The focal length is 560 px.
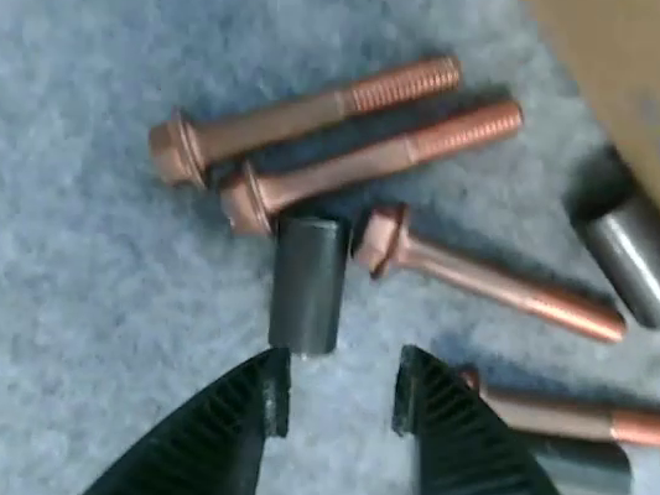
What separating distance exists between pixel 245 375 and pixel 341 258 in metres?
0.04

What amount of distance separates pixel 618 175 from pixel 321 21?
0.09 metres

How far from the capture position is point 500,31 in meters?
0.14

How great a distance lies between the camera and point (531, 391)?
0.15m

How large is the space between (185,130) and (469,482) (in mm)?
95

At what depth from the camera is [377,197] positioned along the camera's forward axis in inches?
5.73

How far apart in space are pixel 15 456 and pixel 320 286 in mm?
104

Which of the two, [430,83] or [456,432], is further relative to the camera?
[430,83]

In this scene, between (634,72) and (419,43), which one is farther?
(419,43)

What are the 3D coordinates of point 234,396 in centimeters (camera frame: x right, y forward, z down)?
(-1.8, 10.6, 2.8)

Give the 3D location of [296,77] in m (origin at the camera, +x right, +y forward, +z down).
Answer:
(-0.008, 0.140, -0.042)

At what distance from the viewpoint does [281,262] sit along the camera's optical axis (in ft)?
0.45

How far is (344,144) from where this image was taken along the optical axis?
0.470 ft

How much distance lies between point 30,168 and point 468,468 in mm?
127

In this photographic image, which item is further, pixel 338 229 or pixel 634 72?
pixel 338 229

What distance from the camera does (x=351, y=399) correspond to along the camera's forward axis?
6.14 inches

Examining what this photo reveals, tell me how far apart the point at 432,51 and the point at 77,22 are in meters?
0.09

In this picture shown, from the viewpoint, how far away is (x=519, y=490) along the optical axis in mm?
83

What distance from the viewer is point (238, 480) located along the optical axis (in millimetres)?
90

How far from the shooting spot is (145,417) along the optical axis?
0.517 feet

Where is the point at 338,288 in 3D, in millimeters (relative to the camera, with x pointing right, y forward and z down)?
(2, 138, 10)
